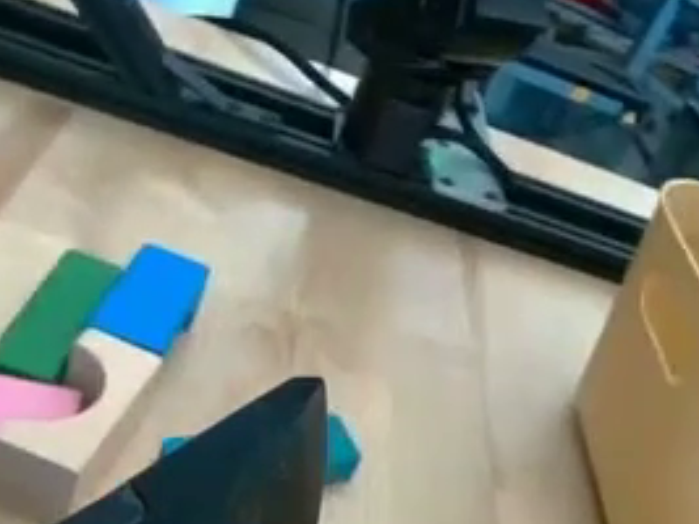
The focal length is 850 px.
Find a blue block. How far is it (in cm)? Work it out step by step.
Pixel: (153, 299)
Endpoints: (116, 282), (191, 314)
Span in pixels = √((191 - 116)² + (314 - 282)²) = 82 px
Actual span ≈ 3.1 cm
Distance from the camera = focal length · actual span / span in pixels = 850 · 3.1 / 82 = 32.1 cm
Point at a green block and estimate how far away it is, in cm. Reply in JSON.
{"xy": [43, 334], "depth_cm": 31.1}
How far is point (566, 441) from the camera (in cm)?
41.0
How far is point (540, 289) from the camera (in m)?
0.522
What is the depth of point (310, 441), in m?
0.096
